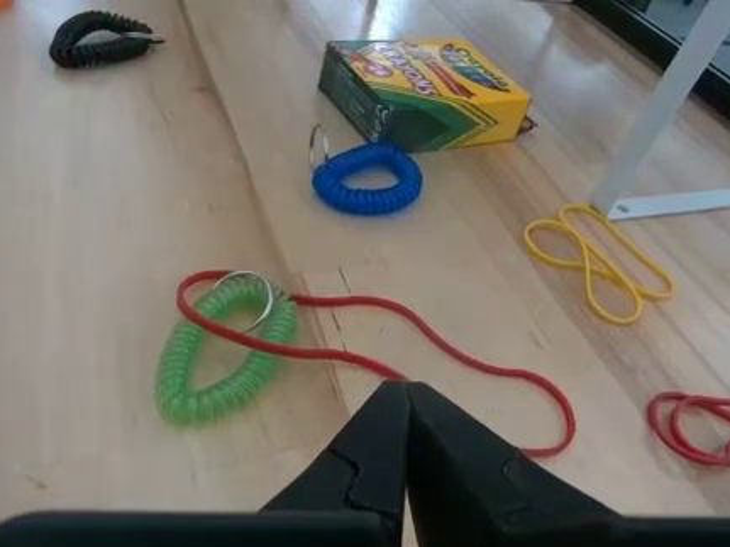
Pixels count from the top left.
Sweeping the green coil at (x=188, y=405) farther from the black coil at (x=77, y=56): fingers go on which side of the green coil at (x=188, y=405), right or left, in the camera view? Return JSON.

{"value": "left"}

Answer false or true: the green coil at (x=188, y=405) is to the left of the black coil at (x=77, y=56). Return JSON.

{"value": "false"}

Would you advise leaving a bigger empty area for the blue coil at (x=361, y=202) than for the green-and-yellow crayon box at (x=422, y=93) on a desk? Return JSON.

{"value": "no"}

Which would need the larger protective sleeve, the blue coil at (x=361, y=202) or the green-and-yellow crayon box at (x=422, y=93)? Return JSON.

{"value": "the green-and-yellow crayon box"}

